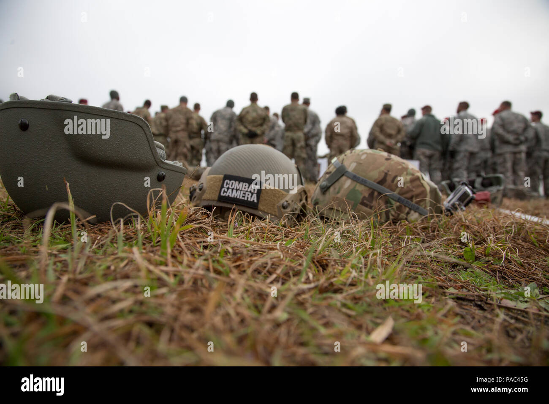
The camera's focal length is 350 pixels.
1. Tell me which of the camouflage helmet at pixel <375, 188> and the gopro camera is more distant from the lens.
The gopro camera.
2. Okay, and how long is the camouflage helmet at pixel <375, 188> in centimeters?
Approx. 22.7 cm.
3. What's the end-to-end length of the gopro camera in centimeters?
Approx. 8.3 cm.
